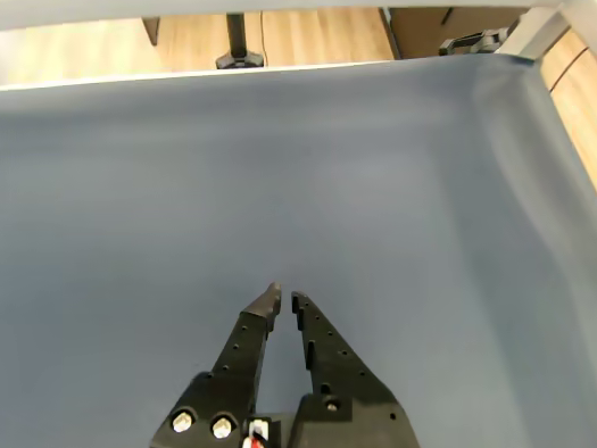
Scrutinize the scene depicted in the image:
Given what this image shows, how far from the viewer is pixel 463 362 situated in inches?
7.45

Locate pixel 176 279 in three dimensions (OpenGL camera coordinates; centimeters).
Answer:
(-8.6, -3.9, -18.9)

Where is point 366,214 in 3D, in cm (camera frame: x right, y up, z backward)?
(5.1, 0.7, -22.0)

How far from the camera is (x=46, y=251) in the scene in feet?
0.608

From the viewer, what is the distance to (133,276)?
18.6 cm

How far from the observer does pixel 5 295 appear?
0.565ft

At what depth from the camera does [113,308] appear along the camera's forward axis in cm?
17.7

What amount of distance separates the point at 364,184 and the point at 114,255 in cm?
19.6

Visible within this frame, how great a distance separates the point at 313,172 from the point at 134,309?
6.54 inches

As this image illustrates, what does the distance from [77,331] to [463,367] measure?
9.98 inches

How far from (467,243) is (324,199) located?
0.362 feet

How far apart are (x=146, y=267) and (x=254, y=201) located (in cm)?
9.2

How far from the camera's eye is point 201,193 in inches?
8.40

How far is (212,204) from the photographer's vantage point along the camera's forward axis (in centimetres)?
21.1

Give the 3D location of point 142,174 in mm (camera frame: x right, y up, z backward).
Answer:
(-125, 39, -215)

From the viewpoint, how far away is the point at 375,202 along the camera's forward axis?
0.737 ft

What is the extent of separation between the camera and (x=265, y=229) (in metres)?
0.209

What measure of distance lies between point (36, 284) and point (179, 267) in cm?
9.9
